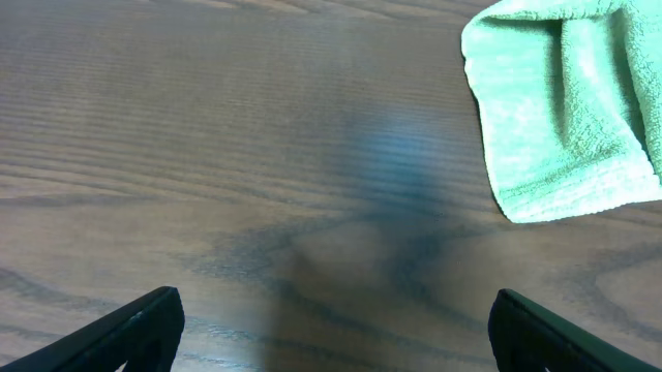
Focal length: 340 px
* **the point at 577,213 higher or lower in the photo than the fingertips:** higher
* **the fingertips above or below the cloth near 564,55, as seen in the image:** below
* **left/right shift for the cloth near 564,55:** right 19 centimeters
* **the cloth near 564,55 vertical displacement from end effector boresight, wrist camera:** up 5 centimeters
